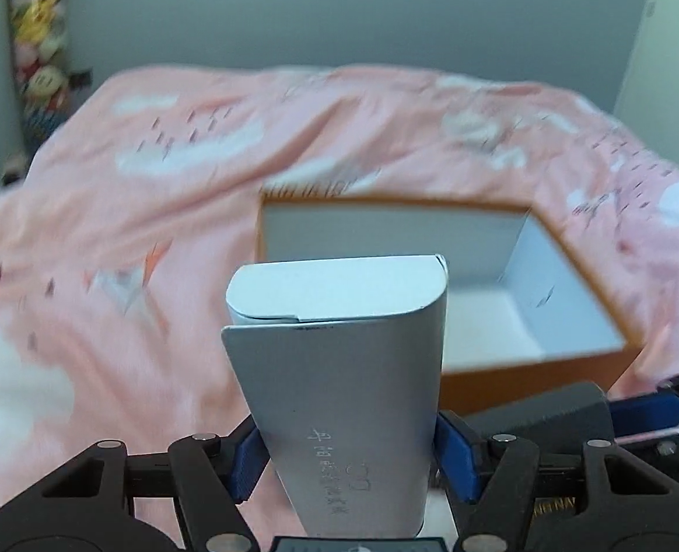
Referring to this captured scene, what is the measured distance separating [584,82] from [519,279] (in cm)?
226.0

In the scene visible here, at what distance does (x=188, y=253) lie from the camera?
441 mm

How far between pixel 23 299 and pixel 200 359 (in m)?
0.20

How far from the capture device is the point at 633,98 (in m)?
1.95

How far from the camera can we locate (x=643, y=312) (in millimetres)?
330

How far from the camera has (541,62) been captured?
1.92m

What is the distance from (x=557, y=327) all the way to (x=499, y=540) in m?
0.35

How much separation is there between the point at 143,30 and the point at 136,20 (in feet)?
0.21

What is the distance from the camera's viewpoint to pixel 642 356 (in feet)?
1.04

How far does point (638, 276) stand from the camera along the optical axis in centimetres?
40.3

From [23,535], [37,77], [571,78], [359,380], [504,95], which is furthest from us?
[571,78]

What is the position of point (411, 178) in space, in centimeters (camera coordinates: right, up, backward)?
(9.2, 12.7, -55.1)

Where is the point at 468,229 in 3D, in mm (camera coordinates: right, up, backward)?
(126, 47, -413)

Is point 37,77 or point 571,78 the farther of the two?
point 571,78

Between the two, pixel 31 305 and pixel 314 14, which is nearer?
pixel 31 305

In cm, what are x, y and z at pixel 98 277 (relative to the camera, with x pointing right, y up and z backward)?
(-24.4, 0.3, -39.2)

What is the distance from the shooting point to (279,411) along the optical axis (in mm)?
107

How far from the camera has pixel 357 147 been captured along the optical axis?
0.57 metres

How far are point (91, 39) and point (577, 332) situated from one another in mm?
2159

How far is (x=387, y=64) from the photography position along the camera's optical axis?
1888 millimetres

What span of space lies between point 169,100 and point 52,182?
391 millimetres

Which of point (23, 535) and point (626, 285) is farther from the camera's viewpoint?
point (626, 285)

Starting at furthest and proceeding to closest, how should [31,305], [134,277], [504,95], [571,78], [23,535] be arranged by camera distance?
1. [571,78]
2. [504,95]
3. [134,277]
4. [31,305]
5. [23,535]
